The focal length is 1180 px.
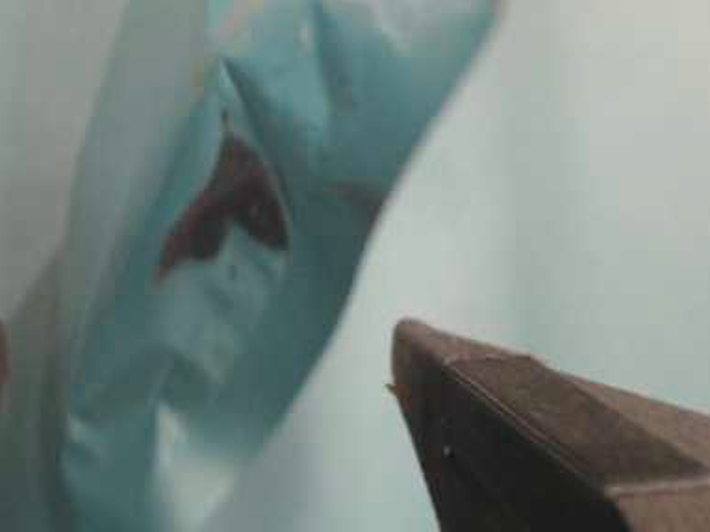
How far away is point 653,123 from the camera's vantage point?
353 mm

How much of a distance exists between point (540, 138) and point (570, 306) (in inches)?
2.22

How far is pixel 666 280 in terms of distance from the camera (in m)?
0.317

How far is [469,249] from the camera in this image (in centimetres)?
30.4

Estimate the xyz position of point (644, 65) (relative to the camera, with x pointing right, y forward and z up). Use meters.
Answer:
(0.087, 0.368, 0.061)

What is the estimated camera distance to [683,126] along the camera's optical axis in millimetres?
356

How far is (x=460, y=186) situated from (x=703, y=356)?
0.245 ft

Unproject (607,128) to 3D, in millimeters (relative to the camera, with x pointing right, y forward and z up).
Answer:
(72, 346, 39)

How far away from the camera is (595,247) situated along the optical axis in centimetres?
31.7

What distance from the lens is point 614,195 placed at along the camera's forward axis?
330 mm

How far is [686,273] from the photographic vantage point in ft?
1.053

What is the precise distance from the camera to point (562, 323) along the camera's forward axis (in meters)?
0.299

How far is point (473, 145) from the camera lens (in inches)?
12.82

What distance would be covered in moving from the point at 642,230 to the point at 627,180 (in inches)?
0.69

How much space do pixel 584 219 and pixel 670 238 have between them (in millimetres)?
25

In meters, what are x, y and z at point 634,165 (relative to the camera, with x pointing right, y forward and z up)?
(0.078, 0.340, 0.028)

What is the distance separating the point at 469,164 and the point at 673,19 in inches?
4.26
